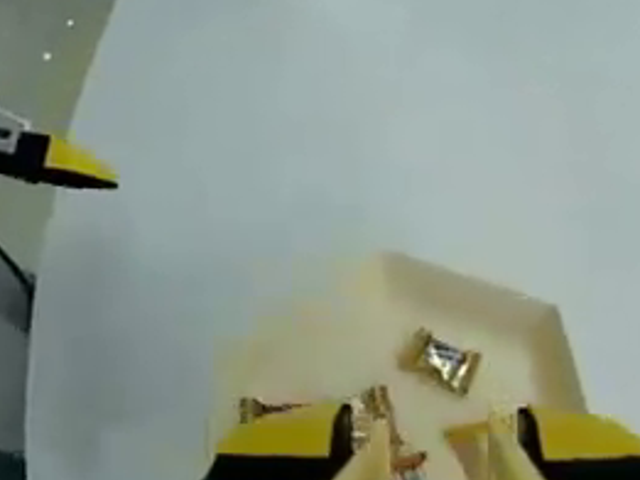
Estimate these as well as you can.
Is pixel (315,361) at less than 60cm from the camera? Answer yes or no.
Yes
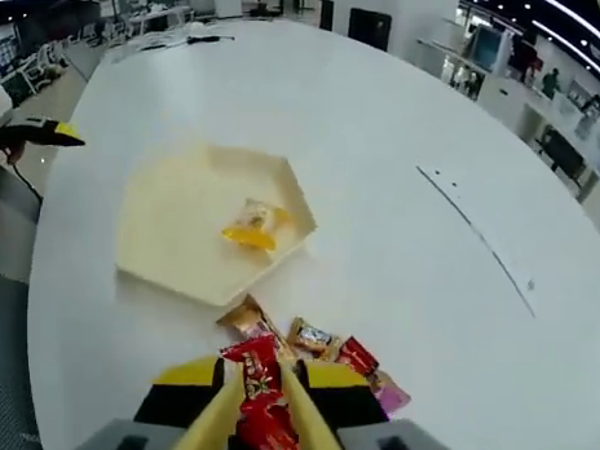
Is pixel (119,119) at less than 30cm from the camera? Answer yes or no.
No
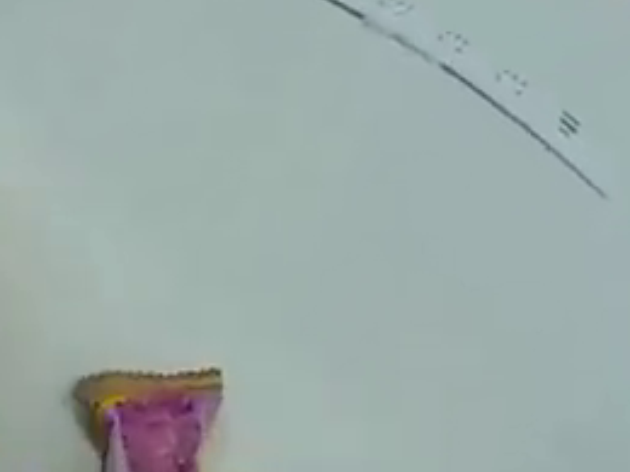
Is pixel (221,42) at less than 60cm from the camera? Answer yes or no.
Yes
